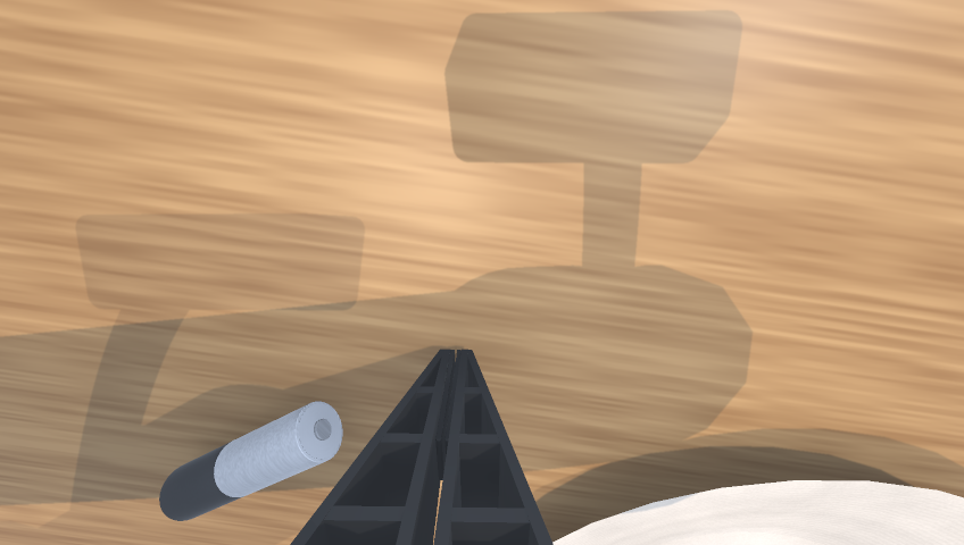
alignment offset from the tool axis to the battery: left 2.8in / down 1.2in
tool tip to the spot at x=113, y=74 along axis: 0.4in
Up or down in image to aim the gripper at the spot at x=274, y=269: up
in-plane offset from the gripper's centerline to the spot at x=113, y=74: left 3.6in / up 3.5in
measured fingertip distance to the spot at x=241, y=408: 3.6in
